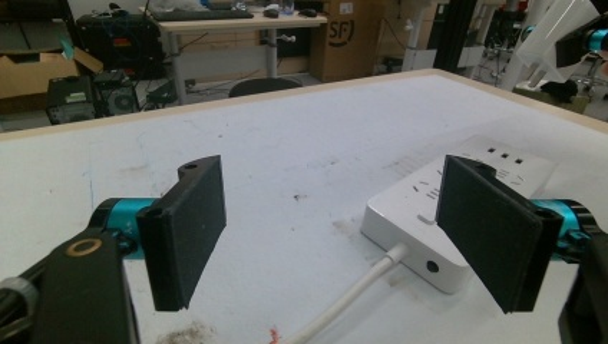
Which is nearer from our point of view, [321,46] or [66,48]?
[66,48]

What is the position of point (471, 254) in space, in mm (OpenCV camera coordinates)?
(49, 24, 91)

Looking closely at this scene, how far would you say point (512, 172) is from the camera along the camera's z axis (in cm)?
30.2

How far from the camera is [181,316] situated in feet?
0.646

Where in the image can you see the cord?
(352, 297)

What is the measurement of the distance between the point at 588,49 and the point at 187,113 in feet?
1.461

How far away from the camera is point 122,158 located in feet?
1.132

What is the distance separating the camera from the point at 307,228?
26.8cm

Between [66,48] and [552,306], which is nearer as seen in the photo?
[552,306]

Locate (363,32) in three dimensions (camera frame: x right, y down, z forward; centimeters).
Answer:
(49.4, -116.5, 258.6)

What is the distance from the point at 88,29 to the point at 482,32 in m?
2.939

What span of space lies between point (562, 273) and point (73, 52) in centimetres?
262.6

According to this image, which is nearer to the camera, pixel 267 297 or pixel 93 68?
pixel 267 297

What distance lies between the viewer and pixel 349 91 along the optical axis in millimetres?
565

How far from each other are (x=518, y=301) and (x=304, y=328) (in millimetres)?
143

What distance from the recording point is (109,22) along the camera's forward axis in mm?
2233

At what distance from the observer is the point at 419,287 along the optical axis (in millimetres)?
223

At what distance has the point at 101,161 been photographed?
0.338 metres
